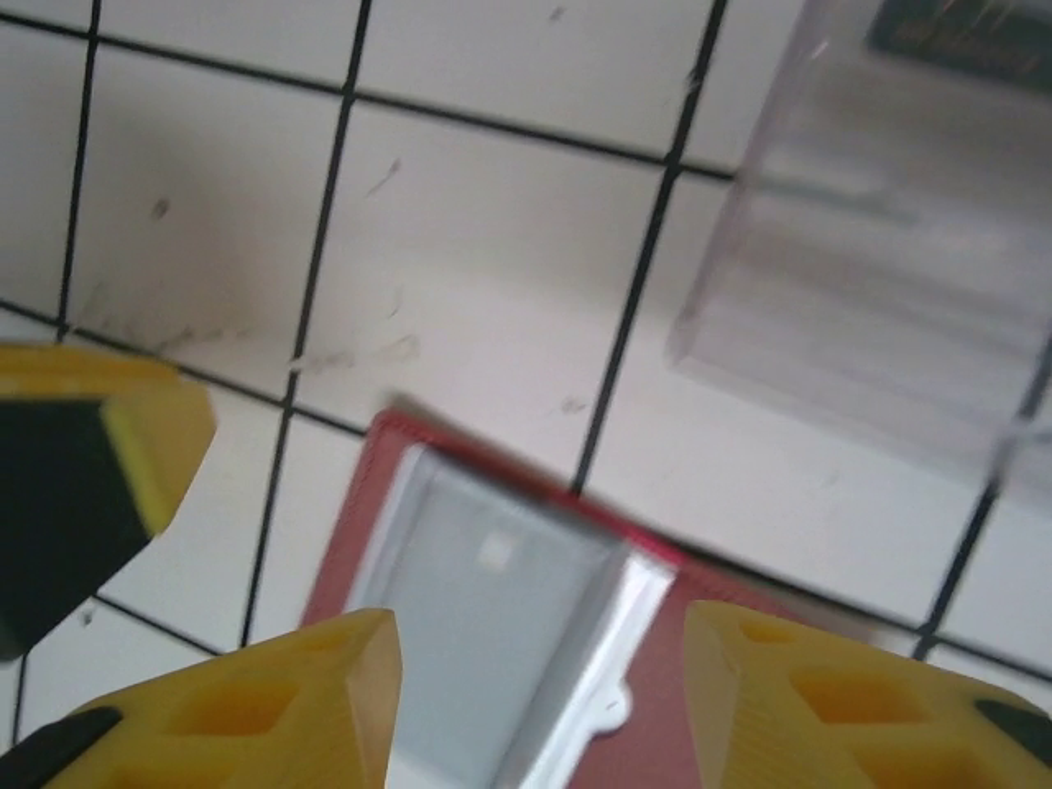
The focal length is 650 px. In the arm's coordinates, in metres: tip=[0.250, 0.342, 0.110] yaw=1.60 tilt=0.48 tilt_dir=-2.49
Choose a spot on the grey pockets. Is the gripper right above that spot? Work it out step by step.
Grey pockets: at (495, 625)
Where the gripper would land: (634, 493)
Offset right in the picture ~ -0.042 m
Offset up in the picture ~ -0.042 m
Picture right, in the arm's axes = (cos(yaw), sin(yaw)) = (cos(1.60), sin(1.60)) = (-0.029, 1.000)
Picture up, in the arm's axes = (-sin(yaw), cos(yaw)) = (-1.000, -0.029)
Move = offset right * picture right + offset up * picture up = -0.042 * (-0.029, 1.000) + (-0.042) * (-1.000, -0.029) = (0.043, -0.041) m
New position = tip + move = (0.250, 0.342) + (0.043, -0.041) = (0.293, 0.301) m
Distance to move = sqrt(0.043**2 + (-0.041)**2) = 0.059 m
Lined up (within 0.02 m)? 0.059 >= 0.02, so no
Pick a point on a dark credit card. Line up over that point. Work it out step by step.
Dark credit card: at (962, 23)
Where the gripper would land: (634, 493)
Offset right in the picture ~ 0.076 m
Offset up in the picture ~ 0.115 m
Picture right, in the arm's axes = (cos(yaw), sin(yaw)) = (cos(1.60), sin(1.60)) = (-0.029, 1.000)
Picture up, in the arm's axes = (-sin(yaw), cos(yaw)) = (-1.000, -0.029)
Move = offset right * picture right + offset up * picture up = 0.076 * (-0.029, 1.000) + 0.115 * (-1.000, -0.029) = (-0.117, 0.073) m
New position = tip + move = (0.250, 0.342) + (-0.117, 0.073) = (0.133, 0.415) m
Distance to move = sqrt((-0.117)**2 + 0.073**2) = 0.138 m
Lined up before moving (within 0.02 m)? 0.138 >= 0.02, so no
